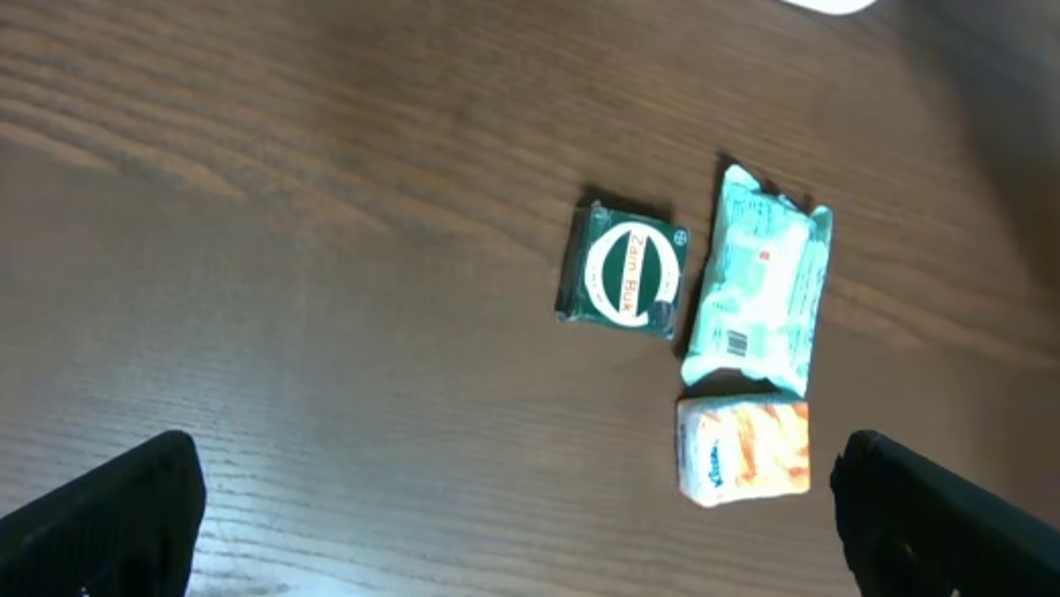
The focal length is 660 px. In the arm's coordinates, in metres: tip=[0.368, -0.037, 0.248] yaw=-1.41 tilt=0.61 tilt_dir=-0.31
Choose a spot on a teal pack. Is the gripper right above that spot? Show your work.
Teal pack: pixel (766, 267)
Where the gripper would land: (355, 340)
Gap right in the image ≈ 0.224 m
Gap up in the image ≈ 0.042 m
Image right, in the arm's axes = (cos(yaw), sin(yaw)) = (cos(-1.41), sin(-1.41)) = (0.160, -0.987)
Image up, in the arm's axes = (-sin(yaw), cos(yaw)) = (0.987, 0.160)
Move = gap right × image right + gap up × image up = 0.224 × (0.160, -0.987) + 0.042 × (0.987, 0.160) = (0.077, -0.214) m
Goal = tip + move = (0.368, -0.037) + (0.077, -0.214) = (0.445, -0.251) m
Distance to move = √(0.077² + (-0.214)²) = 0.227 m
Lined up (within 0.02 m)? 0.227 ≥ 0.02, so no
